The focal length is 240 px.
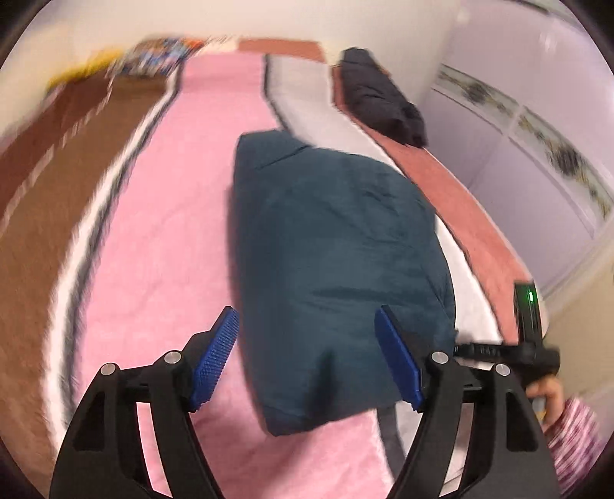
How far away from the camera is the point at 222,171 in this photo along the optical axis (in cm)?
38.8

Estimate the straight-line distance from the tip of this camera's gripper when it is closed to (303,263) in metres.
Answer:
0.059

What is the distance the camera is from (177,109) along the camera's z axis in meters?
0.539

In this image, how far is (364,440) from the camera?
0.597 ft

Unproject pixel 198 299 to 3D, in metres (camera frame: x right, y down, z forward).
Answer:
(-0.119, 0.052, 0.239)

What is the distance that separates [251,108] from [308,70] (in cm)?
50.7

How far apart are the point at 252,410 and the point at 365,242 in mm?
185

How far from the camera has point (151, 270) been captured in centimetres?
23.9

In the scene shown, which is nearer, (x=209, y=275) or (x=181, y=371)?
(x=181, y=371)

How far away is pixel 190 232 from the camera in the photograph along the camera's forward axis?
0.291 meters

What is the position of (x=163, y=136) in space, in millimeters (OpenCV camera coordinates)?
(-330, -267, 423)

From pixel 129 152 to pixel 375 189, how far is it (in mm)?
490

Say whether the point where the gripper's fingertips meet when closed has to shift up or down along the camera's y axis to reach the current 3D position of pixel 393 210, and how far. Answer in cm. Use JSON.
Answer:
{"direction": "up", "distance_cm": 7.6}

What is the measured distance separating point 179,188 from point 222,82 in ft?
2.368

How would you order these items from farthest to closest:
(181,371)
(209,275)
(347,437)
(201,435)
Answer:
(209,275), (347,437), (201,435), (181,371)

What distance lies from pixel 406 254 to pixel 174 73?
105.1cm

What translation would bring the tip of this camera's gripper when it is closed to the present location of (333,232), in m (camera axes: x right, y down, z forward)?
(0.023, -0.051, 0.068)

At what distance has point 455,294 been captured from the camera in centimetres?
37.5

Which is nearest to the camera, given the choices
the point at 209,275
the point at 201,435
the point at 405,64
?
the point at 201,435

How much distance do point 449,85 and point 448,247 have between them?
1.542 meters

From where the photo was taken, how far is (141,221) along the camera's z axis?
0.275 metres

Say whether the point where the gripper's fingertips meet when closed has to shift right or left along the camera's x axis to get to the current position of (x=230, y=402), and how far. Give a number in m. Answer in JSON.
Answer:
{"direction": "left", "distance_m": 0.069}

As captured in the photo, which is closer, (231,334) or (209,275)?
(231,334)

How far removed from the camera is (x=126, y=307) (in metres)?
0.202

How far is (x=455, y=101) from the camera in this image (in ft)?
3.729

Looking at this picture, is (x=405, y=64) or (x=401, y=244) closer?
(x=401, y=244)

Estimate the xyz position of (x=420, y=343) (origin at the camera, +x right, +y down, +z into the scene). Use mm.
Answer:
(43, 34, 76)
